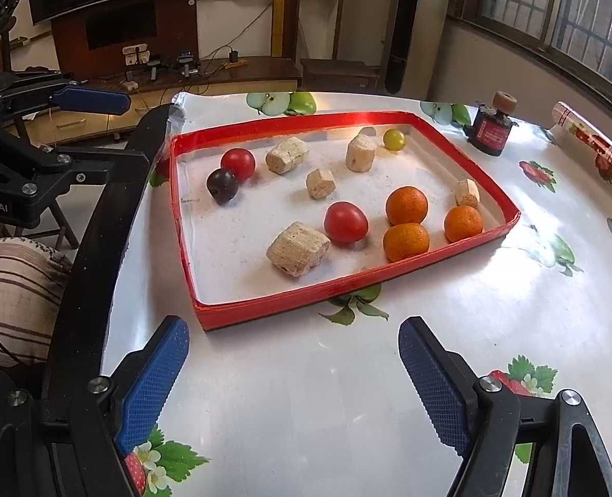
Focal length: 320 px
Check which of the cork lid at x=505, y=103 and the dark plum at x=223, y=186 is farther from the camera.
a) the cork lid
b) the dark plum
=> a) the cork lid
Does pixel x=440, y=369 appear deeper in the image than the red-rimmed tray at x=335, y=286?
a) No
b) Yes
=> a) No
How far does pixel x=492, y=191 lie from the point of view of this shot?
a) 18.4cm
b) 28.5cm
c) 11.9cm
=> b) 28.5cm
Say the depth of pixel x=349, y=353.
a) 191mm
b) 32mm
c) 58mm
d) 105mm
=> a) 191mm
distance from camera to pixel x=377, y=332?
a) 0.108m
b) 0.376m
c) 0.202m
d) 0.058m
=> c) 0.202m
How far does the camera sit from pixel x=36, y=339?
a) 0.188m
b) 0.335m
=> b) 0.335m
